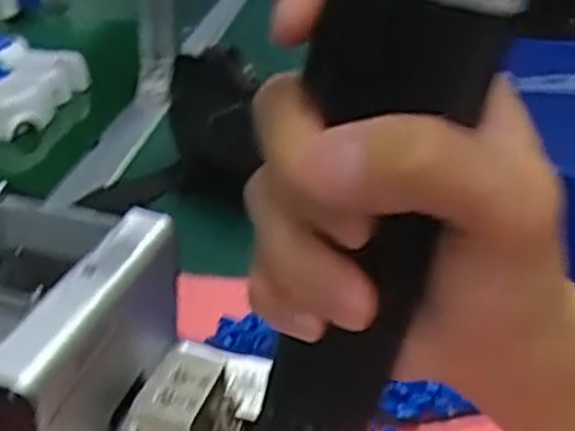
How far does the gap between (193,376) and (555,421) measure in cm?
14.3

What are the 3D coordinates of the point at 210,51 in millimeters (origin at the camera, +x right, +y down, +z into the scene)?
(-73, -155, 756)

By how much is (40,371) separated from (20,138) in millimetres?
591

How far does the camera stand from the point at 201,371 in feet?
1.060

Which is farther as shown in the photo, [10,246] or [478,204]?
[10,246]

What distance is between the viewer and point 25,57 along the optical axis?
0.868m

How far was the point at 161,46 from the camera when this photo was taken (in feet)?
2.964

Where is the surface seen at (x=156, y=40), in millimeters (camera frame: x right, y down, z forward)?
(-147, -195, 893)

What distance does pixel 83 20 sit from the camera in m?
1.181

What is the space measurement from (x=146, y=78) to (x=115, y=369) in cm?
62.4

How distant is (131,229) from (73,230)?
0.042m

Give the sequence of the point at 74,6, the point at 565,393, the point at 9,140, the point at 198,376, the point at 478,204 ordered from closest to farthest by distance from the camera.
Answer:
the point at 478,204
the point at 565,393
the point at 198,376
the point at 9,140
the point at 74,6

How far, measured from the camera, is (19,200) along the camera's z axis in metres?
0.357

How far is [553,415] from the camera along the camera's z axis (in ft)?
0.795

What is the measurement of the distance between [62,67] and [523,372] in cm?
74.2

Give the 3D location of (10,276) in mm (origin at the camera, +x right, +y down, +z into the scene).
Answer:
(-127, 28, 365)

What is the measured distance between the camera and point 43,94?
803mm

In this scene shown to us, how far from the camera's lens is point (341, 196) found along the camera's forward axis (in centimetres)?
17.4

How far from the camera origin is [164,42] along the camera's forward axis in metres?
0.895

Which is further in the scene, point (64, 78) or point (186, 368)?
point (64, 78)

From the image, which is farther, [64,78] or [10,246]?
[64,78]

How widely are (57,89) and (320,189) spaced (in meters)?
0.718

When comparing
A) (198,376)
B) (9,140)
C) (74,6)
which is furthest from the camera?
(74,6)
